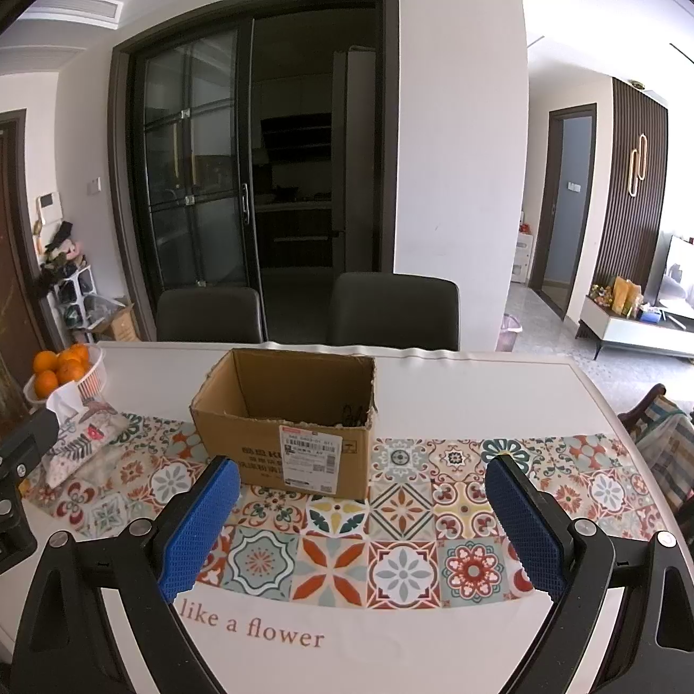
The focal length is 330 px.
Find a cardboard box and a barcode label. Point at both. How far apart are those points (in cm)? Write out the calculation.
Cardboard box: at (284, 437), depth ≈ 38.3 cm
Barcode label: at (310, 454), depth ≈ 39.5 cm
Gap in the image plane ≈ 3.8 cm
Depth gap = 39.5 - 38.3 = 1.2 cm
Distance = sqrt(gap in the image plane^2 + depth gap^2) = sqrt(3.8^2 + 1.2^2) = 4.0 cm
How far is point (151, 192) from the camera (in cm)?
139.9
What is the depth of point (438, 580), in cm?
34.4
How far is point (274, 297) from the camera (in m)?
2.90
